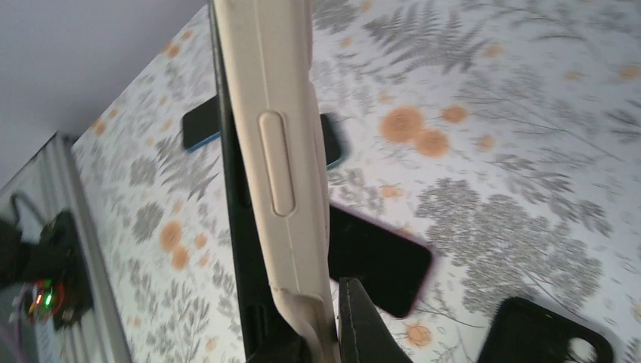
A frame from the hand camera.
[request] Which is nearer to the camera, would you say: the point at (488, 64) or the point at (466, 312)?
[reply] The point at (466, 312).
[request] So how far away from us is the point at (399, 337) in this picture?
[reply] Approx. 29.4 cm.
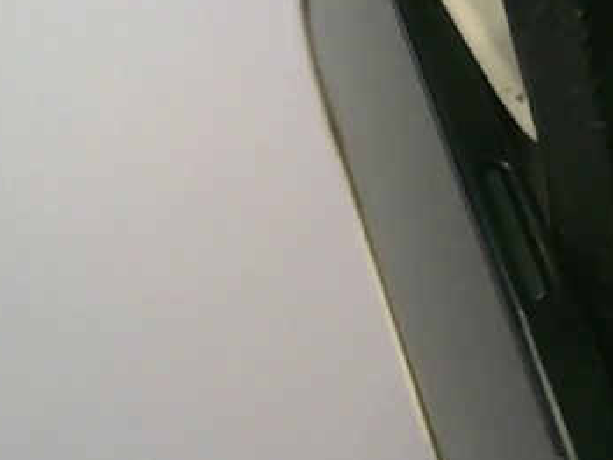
[request] So how far away from us is the point at (123, 327) in this picture?
[reply] Approx. 42.9 cm.
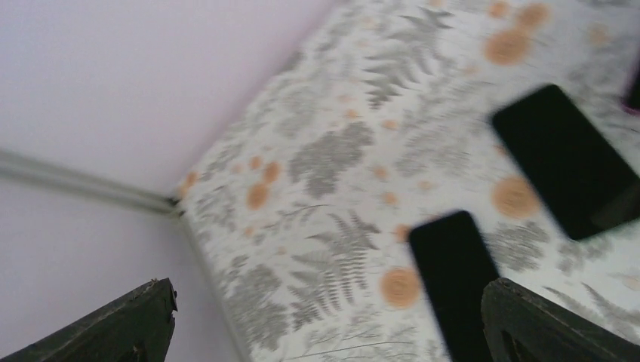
[request] So how far away from us is the point at (81, 145) in this picture?
[reply] Approx. 45.6 cm.
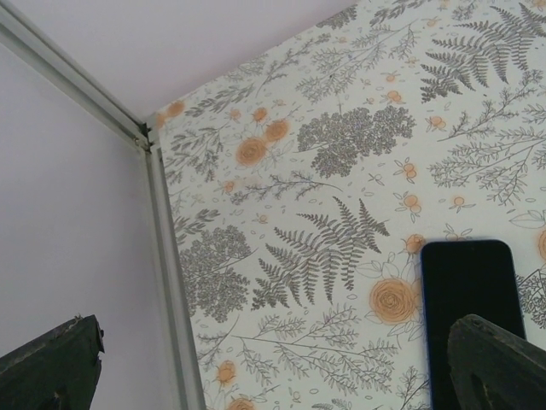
[request] So how far away from us is the point at (265, 79) in this picture?
[reply] Approx. 49.9 cm.
